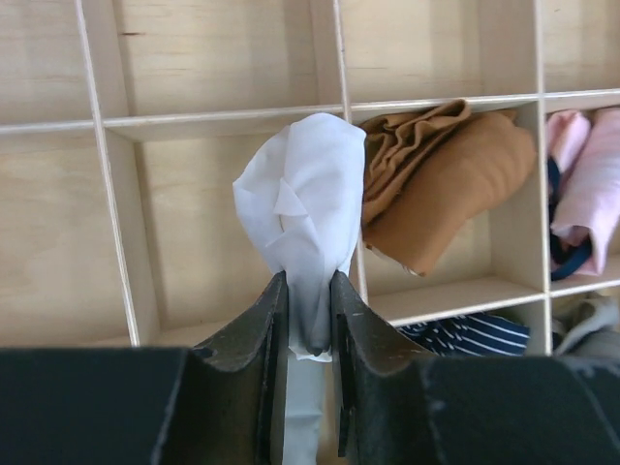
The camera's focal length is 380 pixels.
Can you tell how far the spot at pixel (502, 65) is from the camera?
22.5 cm
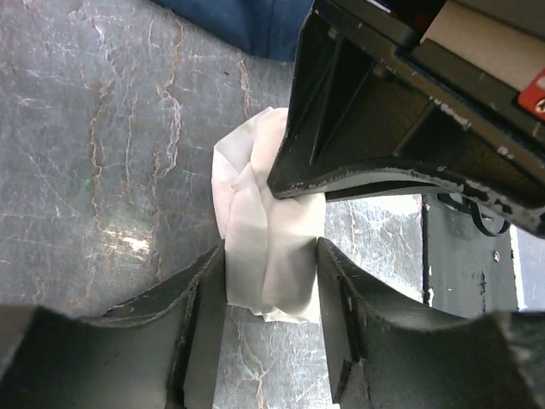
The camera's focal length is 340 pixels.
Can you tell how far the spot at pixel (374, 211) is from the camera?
21.3 cm
